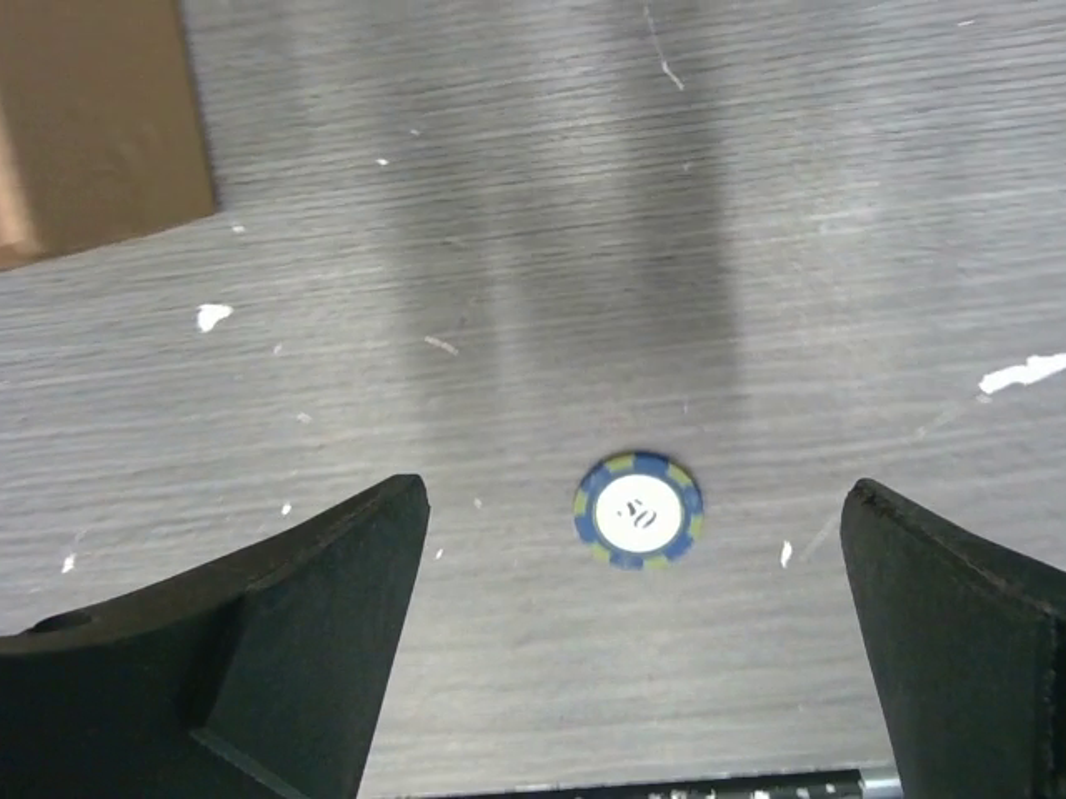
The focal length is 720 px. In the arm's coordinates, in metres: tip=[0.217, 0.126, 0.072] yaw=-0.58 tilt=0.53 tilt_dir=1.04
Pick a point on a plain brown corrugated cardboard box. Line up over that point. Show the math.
Plain brown corrugated cardboard box: at (75, 140)
Going straight down, the gripper lands at: (638, 394)
Gap right in the image ~ -0.112 m
Gap up in the image ~ 0.070 m
Image right, in the arm's axes = (cos(yaw), sin(yaw)) = (cos(-0.58), sin(-0.58)) = (0.836, -0.548)
Image up, in the arm's axes = (-sin(yaw), cos(yaw)) = (0.548, 0.836)
Move = gap right * image right + gap up * image up = -0.112 * (0.836, -0.548) + 0.070 * (0.548, 0.836) = (-0.055, 0.120) m
New position = tip + move = (0.217, 0.126) + (-0.055, 0.120) = (0.162, 0.246) m
Distance to move = sqrt((-0.055)**2 + 0.120**2) = 0.132 m
Lined up before moving (within 0.02 m)? 0.132 >= 0.02, so no
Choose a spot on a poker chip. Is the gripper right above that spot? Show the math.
Poker chip: at (638, 508)
Going straight down, the gripper lands at: (638, 394)
Gap right in the image ~ 0.000 m
Gap up in the image ~ -0.037 m
Image right, in the arm's axes = (cos(yaw), sin(yaw)) = (cos(-0.58), sin(-0.58)) = (0.836, -0.548)
Image up, in the arm's axes = (-sin(yaw), cos(yaw)) = (0.548, 0.836)
Move = gap right * image right + gap up * image up = 0.000 * (0.836, -0.548) + (-0.037) * (0.548, 0.836) = (-0.020, -0.031) m
New position = tip + move = (0.217, 0.126) + (-0.020, -0.031) = (0.197, 0.095) m
Distance to move = sqrt((-0.020)**2 + (-0.031)**2) = 0.037 m
Lined up (within 0.02 m)? 0.037 >= 0.02, so no
